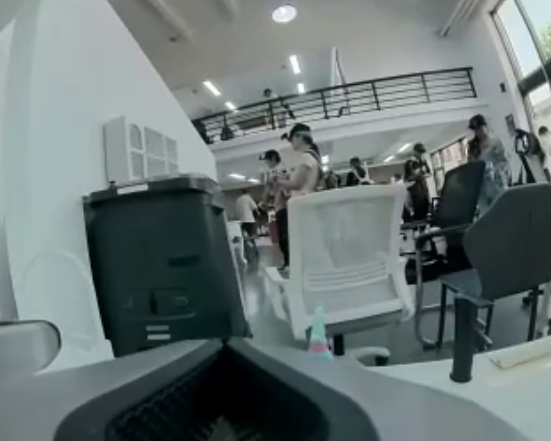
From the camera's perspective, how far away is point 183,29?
16.362 ft

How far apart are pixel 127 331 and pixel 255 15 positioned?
639.5 centimetres

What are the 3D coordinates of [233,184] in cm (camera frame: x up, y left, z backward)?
(87.9, 99.1, -632.2)

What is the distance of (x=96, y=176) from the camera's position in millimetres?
1853

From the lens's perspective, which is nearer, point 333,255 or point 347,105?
point 333,255

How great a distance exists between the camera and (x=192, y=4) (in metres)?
4.498

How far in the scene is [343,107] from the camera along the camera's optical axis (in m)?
5.592

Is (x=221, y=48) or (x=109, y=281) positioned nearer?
(x=109, y=281)

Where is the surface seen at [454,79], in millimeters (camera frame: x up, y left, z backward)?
(2912, -3930, -4955)

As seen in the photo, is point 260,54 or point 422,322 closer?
point 422,322

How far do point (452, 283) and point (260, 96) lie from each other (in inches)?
240.28

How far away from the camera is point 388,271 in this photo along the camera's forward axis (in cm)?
103.9

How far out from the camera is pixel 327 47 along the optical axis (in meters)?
5.293

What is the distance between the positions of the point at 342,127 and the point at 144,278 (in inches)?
215.55

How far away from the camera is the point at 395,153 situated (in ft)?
20.229

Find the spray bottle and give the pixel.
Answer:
(320, 331)

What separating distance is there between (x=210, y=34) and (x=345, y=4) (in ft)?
10.116

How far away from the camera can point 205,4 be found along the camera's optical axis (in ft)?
15.066
